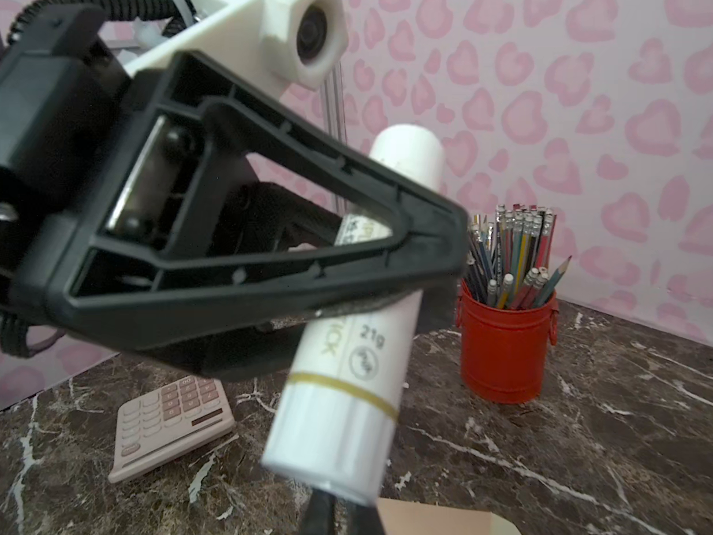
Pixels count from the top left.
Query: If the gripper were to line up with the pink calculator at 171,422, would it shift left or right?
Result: left
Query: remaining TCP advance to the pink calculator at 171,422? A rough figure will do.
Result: about 9 inches
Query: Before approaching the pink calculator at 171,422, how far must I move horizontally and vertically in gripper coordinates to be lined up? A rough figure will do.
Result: left 7 inches / down 10 inches
